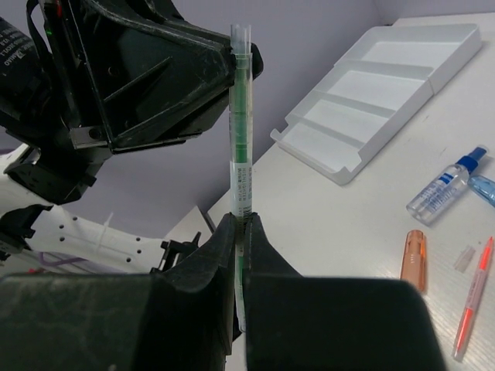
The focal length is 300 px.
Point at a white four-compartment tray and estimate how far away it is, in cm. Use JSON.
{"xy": [396, 67], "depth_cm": 61.8}
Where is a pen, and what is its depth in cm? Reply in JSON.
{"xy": [465, 330], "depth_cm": 31.9}
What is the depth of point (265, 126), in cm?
79.8
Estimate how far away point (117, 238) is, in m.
0.47
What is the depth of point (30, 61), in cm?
20.3
